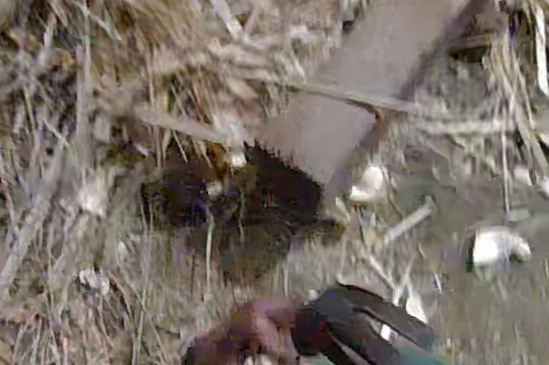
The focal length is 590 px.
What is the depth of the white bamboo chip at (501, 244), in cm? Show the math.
Edges: (471, 253), (529, 245)
Actual size: about 8.4 cm
Size in pixels = sqrt((529 - 471)^2 + (253 - 245)^2) = 59 px
Depth = focal length * actual size / size in pixels = 590 * 8.4 / 59 = 84.0 cm
